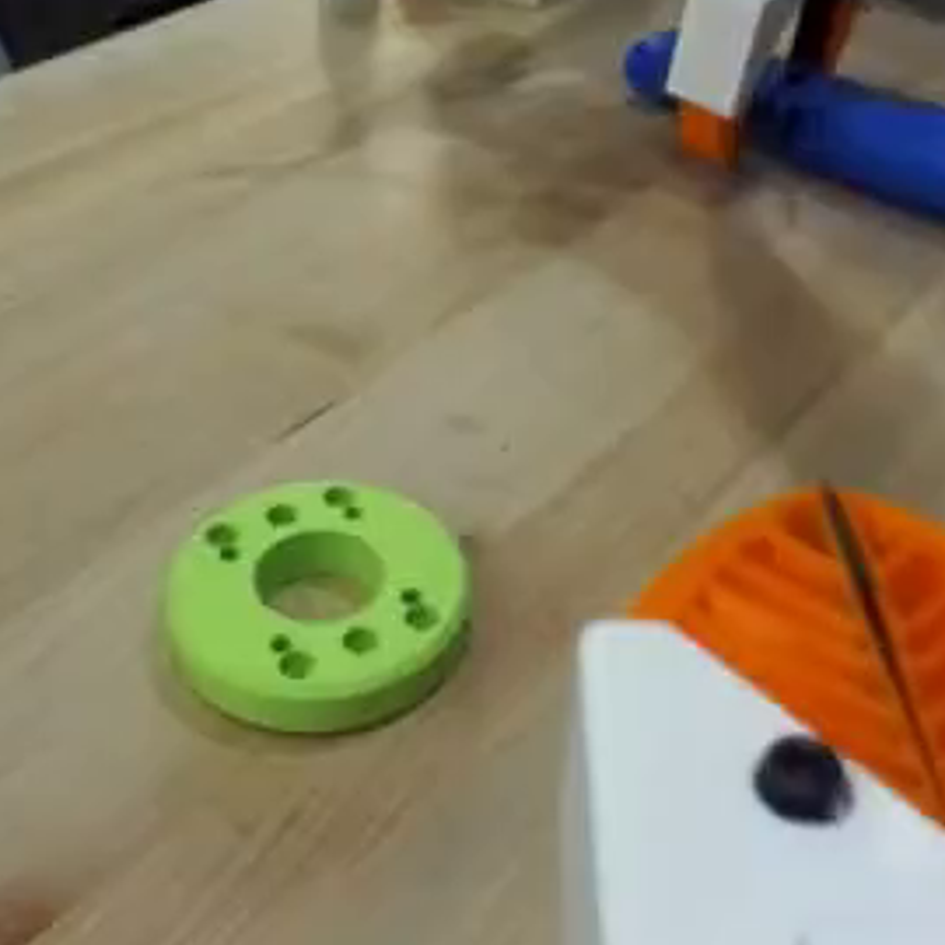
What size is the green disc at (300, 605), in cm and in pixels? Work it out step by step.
True size ≈ 8.7 cm
Edges: (162, 605), (467, 605)
Size in the image = 467 - 162 = 305 px
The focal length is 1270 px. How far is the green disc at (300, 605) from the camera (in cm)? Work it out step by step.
Distance from the camera = focal length · true size / size in the image = 1270 · 8.7 / 305 = 36.2 cm
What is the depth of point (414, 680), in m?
0.360
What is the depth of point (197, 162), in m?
0.603
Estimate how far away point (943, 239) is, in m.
0.577
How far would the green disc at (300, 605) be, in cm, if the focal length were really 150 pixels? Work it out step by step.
Distance from the camera = focal length · true size / size in the image = 150 · 8.7 / 305 = 4.3 cm
